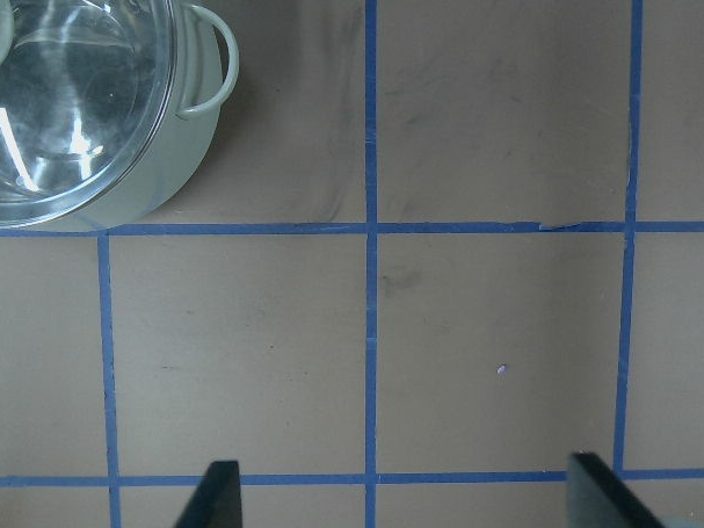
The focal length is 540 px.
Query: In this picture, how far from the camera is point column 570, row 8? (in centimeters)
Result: approx. 46.5cm
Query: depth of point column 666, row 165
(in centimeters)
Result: approx. 47.8cm
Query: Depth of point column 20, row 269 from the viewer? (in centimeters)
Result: approx. 49.3cm
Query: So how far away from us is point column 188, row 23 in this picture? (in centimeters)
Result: approx. 35.2cm
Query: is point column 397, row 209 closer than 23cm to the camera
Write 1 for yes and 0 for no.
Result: 0
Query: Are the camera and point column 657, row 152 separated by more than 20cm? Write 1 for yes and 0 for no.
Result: 1
